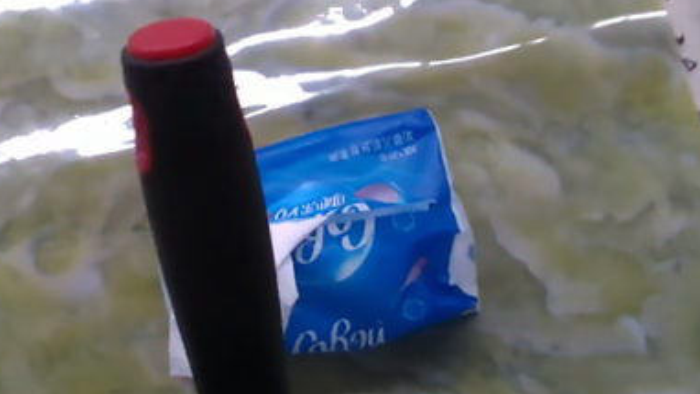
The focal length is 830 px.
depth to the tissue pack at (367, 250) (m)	0.369
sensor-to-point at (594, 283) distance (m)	0.403
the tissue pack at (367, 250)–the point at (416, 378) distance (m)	0.072
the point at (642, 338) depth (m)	0.393
